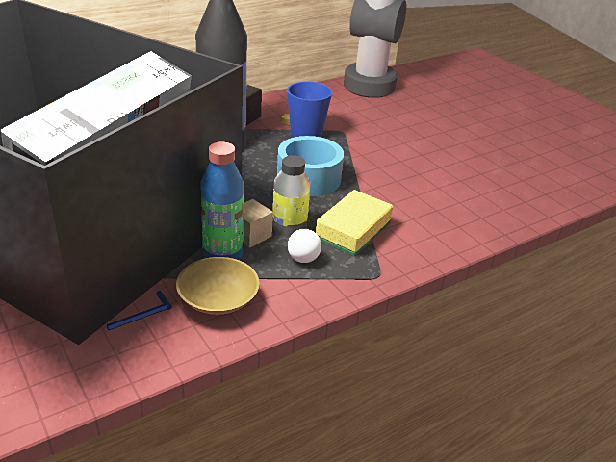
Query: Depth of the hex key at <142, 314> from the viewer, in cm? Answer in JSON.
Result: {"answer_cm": 73.8}
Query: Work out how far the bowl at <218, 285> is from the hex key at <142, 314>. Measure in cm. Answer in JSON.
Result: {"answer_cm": 9.7}
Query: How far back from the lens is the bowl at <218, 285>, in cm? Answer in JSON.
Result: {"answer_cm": 78.7}
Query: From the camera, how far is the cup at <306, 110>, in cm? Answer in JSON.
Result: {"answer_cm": 105.4}
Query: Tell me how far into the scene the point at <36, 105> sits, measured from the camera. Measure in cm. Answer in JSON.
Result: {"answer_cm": 102.8}
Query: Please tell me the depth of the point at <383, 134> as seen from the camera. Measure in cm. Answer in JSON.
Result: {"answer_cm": 114.6}
